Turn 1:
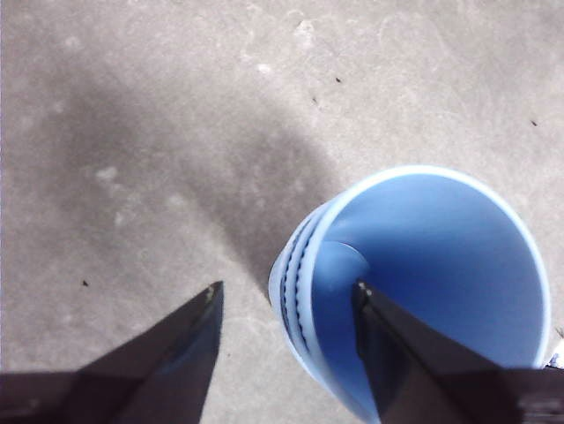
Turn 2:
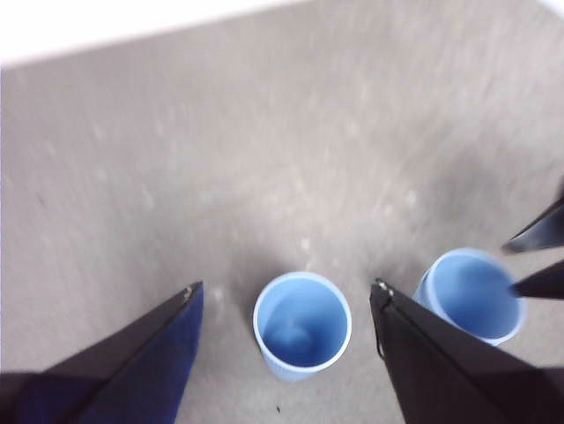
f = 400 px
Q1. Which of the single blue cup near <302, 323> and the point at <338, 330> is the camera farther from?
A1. The single blue cup near <302, 323>.

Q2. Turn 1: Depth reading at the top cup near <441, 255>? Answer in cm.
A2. 16.9 centimeters.

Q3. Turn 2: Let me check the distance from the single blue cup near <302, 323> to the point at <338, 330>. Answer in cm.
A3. 8.1 centimeters.

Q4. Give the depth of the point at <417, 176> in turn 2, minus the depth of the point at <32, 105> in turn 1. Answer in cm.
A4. 33.6 centimeters.

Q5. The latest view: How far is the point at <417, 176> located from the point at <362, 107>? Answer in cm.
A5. 15.7 centimeters.

